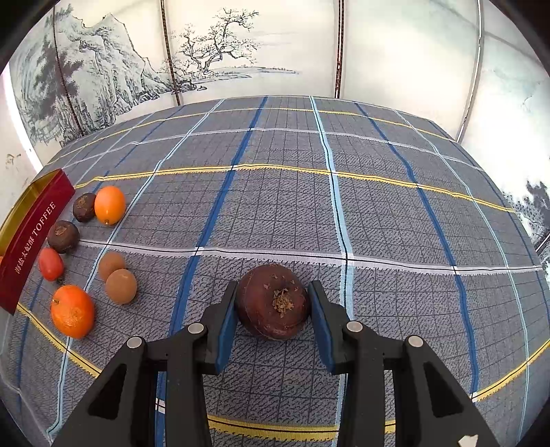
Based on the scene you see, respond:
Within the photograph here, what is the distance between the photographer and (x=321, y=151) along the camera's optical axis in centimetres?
23.5

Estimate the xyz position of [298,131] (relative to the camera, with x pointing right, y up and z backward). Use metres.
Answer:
(0.036, 0.147, -0.276)

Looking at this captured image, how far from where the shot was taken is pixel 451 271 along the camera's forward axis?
0.126 m

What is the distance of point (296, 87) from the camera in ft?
1.607

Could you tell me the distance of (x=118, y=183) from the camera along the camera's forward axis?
0.221 m

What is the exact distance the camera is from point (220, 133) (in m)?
0.283

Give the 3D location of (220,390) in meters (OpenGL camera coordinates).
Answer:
(-0.029, -0.085, -0.089)

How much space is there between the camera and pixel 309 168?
0.693 feet

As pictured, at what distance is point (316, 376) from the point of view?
0.308 ft

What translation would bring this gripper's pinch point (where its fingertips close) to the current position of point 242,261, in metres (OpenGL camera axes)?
(-0.022, 0.018, -0.014)

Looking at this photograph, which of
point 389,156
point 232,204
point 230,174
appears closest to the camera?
point 232,204

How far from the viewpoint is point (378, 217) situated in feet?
0.542

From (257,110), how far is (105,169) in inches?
11.44

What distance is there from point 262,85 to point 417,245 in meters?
0.573

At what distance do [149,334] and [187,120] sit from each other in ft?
1.229

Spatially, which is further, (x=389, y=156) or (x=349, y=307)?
(x=389, y=156)

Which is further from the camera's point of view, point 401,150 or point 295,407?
point 401,150

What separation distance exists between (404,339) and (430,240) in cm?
9.5

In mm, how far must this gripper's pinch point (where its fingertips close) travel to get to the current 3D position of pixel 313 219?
67

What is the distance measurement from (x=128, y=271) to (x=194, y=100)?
0.626m

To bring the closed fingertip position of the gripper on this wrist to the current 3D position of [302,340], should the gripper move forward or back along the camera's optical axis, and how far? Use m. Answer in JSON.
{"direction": "back", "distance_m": 0.021}

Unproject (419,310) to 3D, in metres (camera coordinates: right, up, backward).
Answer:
(0.099, -0.052, -0.111)

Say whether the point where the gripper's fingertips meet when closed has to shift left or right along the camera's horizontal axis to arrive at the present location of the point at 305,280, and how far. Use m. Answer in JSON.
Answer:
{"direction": "right", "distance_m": 0.019}

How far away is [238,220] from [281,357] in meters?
0.107

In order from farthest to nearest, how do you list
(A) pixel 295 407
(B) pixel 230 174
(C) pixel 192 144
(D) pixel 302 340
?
(C) pixel 192 144 > (B) pixel 230 174 > (D) pixel 302 340 > (A) pixel 295 407

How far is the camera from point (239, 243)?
0.153 m

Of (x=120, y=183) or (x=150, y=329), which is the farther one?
(x=120, y=183)
